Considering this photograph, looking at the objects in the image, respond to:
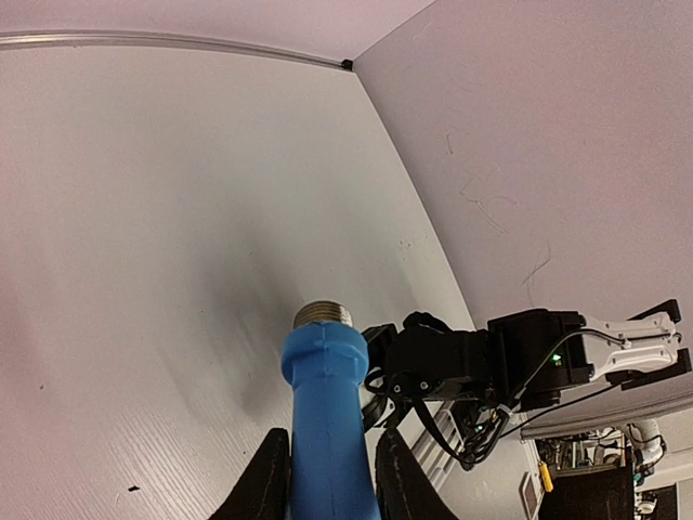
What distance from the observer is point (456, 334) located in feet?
0.872

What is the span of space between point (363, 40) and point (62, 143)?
0.693m

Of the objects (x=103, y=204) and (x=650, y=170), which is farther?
(x=650, y=170)

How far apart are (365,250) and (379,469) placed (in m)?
0.531

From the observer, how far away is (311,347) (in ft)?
0.331

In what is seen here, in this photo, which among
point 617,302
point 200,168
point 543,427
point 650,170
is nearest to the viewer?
point 200,168

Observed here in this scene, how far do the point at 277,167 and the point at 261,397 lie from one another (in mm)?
317

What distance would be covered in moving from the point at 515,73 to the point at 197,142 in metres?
0.625

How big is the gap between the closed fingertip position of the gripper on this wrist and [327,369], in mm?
21

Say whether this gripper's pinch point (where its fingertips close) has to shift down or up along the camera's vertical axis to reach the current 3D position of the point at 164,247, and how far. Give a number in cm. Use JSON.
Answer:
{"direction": "up", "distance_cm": 5.8}

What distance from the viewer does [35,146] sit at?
27.8cm

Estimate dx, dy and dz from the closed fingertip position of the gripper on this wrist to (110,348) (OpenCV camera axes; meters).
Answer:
(-0.208, 0.035, 0.194)

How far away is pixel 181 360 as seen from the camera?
1.093ft

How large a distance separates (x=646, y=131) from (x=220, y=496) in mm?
883

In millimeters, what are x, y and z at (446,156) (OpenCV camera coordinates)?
(241, -215, 773)

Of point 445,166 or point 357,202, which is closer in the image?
point 357,202

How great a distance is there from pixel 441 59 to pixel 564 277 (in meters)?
0.545

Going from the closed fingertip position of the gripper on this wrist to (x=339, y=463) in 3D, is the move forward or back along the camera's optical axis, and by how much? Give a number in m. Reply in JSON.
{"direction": "back", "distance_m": 0.020}

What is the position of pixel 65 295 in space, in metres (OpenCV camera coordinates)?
(-0.246, 0.038, 0.270)

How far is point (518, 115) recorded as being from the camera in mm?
659

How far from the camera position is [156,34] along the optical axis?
17.41 inches

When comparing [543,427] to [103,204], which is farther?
[543,427]

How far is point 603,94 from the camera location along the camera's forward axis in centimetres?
54.3

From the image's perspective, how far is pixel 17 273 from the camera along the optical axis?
9.50 inches

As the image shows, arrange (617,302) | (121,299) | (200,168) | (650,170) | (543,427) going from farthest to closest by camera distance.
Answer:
(543,427) > (617,302) > (650,170) > (200,168) > (121,299)

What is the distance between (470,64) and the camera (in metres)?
0.686

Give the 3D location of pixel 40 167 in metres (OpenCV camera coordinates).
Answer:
(-0.298, -0.086, 0.280)
